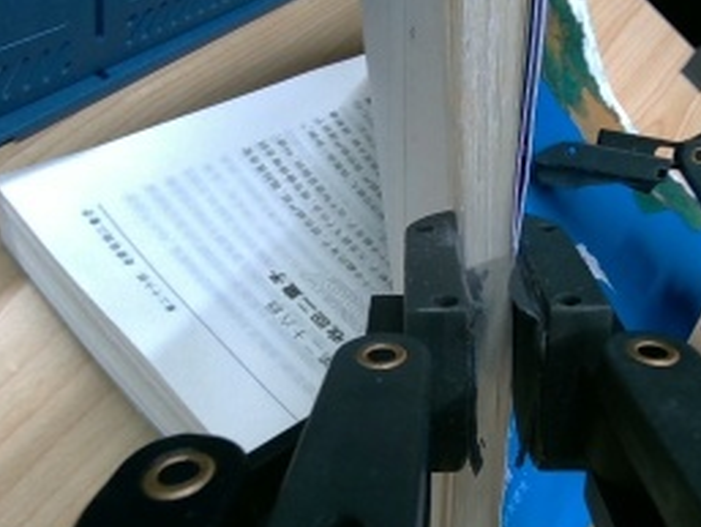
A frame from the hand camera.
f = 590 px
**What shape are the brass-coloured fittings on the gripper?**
Round rings.

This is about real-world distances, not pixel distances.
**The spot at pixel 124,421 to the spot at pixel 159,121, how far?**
10.5 centimetres

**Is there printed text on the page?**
Yes, there is.

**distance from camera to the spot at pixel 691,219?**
25.5 centimetres

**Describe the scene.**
Black gripper jaws are closed around a thick, upright book-like object. Behind it, a thick book with printed East Asian characters on its page lies on a light wood surface. A dark blue object is at the upper left, and a blue surface with green and brown patches is on the right, with another black jointed piece above it.

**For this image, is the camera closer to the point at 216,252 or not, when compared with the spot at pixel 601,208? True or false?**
true

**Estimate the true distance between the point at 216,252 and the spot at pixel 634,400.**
15.0 centimetres

